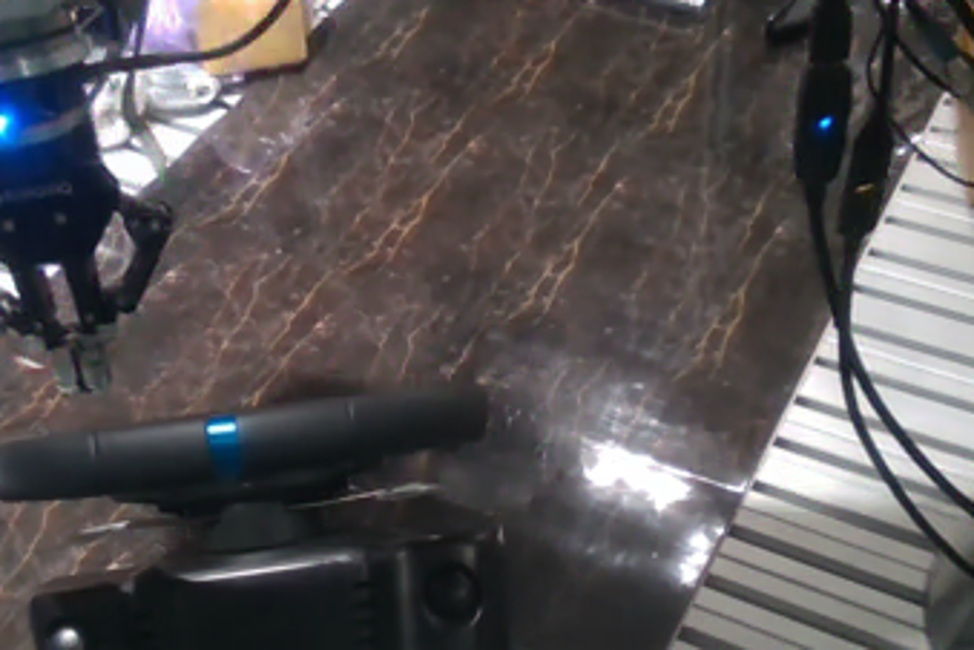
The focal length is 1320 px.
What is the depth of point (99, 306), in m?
0.710
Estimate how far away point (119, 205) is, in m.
0.689
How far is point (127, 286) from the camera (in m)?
0.702
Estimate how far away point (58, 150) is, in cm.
65.0
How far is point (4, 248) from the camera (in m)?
0.677
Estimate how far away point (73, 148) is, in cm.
65.6
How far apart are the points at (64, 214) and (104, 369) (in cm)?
9.4
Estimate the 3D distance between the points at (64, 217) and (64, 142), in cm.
4.1
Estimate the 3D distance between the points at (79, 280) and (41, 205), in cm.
4.2
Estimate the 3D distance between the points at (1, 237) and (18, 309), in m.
0.047
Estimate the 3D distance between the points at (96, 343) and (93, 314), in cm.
2.0
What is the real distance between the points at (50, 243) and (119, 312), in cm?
5.0
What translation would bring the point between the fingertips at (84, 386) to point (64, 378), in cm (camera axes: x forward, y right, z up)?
-1.5, -0.6, 0.4
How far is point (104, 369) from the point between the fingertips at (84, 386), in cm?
2.0
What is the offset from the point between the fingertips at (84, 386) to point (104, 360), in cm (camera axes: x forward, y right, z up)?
-1.2, 1.5, 1.4
